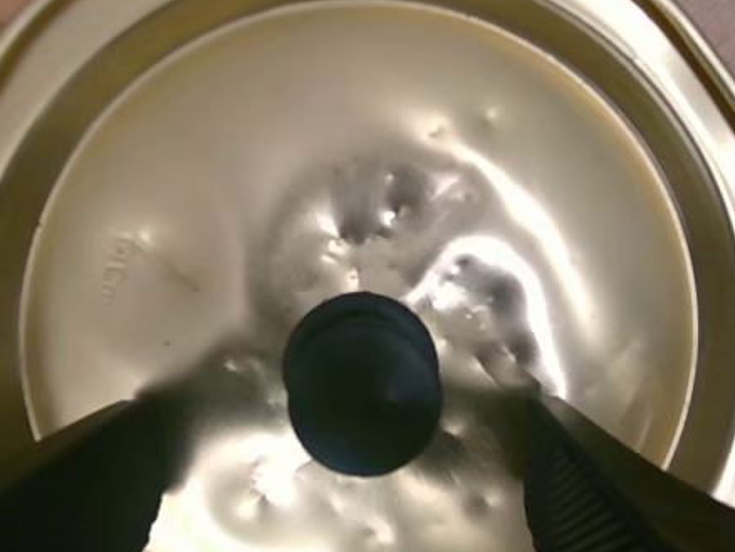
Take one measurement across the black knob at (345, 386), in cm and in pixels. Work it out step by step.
Physical size ~ 2.3 cm
Edge pixels: (287, 396), (439, 372)
Size in the image = sqrt((439 - 287)**2 + (396 - 372)**2) = 154 px
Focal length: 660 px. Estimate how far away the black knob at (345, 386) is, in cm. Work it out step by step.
Depth = focal length * physical size / size in the image = 660 * 2.3 / 154 = 9.9 cm
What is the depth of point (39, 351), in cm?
12.1
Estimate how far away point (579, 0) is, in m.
0.12
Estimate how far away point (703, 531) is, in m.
0.07
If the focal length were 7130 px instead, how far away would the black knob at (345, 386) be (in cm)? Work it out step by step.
Depth = focal length * physical size / size in the image = 7130 * 2.3 / 154 = 106.5 cm
